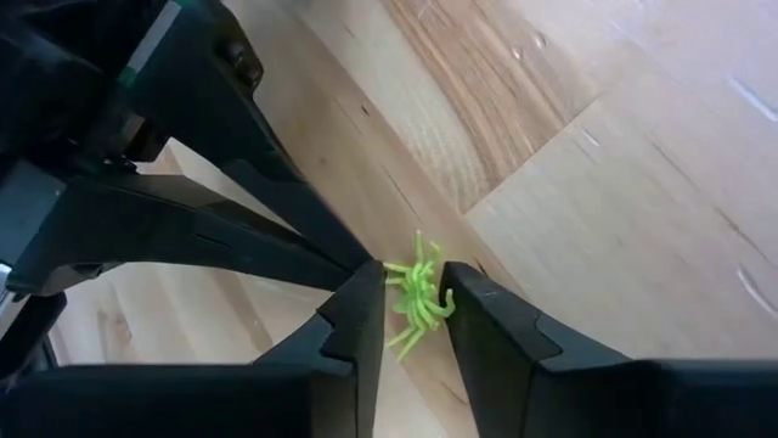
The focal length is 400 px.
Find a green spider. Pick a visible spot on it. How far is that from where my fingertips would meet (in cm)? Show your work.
Where the fingertips would meet: at (425, 286), depth ≈ 10.9 cm
Green spider: at (417, 303), depth ≈ 10.8 cm
Ahead = object depth - fingertip depth = 10.8 - 10.9 = -0.1 cm
Right of the fingertips ≈ -0.2 cm
Down from the fingertips ≈ 0.4 cm
Total distance = √(ahead² + right² + down²) = √((-0.1)² + (-0.2)² + 0.4²) = 0.5 cm
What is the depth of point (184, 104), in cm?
8.6
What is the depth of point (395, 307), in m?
0.114
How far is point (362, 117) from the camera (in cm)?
11.8
